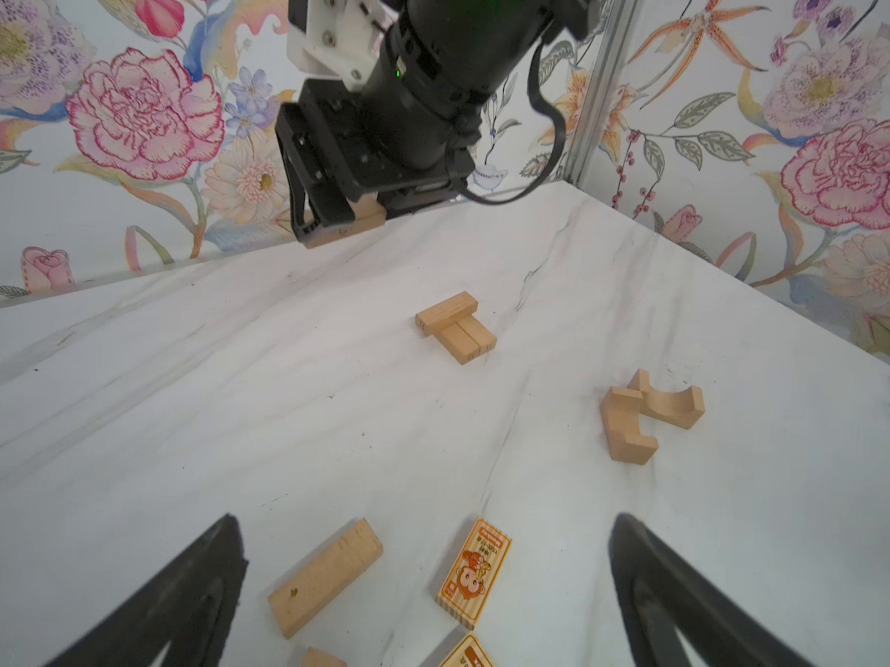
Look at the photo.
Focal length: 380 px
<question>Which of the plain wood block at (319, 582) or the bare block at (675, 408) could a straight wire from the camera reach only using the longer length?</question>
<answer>the bare block</answer>
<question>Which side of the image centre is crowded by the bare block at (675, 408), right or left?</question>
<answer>right</answer>
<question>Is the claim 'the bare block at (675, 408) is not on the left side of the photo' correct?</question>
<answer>yes</answer>
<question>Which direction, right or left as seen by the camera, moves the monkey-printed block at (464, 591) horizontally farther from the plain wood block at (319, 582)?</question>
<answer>right</answer>
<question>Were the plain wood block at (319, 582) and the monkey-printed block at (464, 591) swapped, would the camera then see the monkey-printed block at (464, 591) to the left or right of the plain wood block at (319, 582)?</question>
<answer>left</answer>
